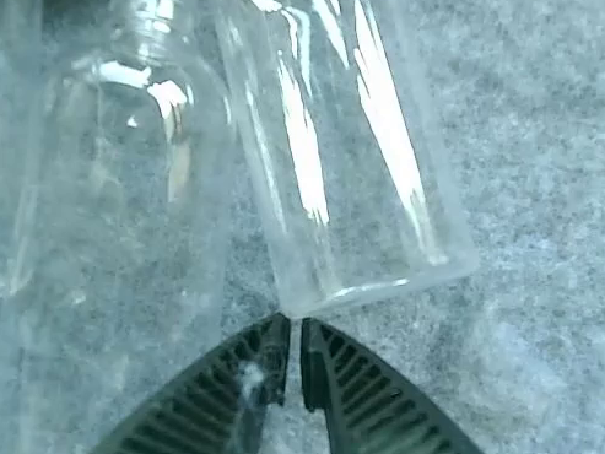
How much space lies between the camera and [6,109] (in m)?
0.143

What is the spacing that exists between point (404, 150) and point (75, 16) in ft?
0.300

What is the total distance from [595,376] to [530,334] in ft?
0.061

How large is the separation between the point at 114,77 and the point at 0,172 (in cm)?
3.6

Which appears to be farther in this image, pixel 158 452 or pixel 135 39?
pixel 135 39

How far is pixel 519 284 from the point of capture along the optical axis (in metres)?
0.136

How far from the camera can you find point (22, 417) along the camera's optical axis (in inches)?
5.26

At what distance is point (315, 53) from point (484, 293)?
7.5 centimetres

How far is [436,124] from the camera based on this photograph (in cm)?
14.2

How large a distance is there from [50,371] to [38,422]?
1.2 cm

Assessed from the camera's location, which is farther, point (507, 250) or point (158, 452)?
point (507, 250)

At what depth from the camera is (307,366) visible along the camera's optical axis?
111mm

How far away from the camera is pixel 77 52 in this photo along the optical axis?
14.6 centimetres

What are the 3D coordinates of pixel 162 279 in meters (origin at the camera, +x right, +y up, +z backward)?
(-0.034, -0.013, -0.138)

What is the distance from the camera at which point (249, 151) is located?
5.56 inches

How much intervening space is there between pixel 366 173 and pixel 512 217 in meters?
0.039

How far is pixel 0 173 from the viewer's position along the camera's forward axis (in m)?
0.141

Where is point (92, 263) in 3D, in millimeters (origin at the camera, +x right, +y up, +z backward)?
(-51, -9, -138)

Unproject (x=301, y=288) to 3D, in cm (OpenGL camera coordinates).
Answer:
(0.0, -1.5, -13.7)

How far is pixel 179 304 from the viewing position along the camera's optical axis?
0.137 m

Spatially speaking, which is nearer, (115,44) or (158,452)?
(158,452)
